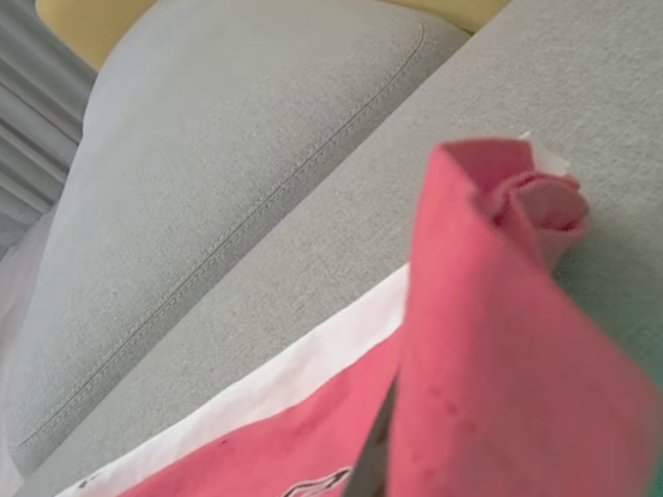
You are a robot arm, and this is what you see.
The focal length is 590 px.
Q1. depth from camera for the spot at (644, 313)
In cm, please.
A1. about 13.2 centimetres

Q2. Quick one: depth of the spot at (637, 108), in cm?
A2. about 18.5 centimetres

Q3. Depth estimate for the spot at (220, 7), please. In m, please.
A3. about 1.186 metres

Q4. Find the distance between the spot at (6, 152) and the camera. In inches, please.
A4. about 133.6 inches

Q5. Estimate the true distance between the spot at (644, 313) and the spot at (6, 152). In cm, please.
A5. about 370.9 centimetres

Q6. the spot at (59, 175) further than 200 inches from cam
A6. no

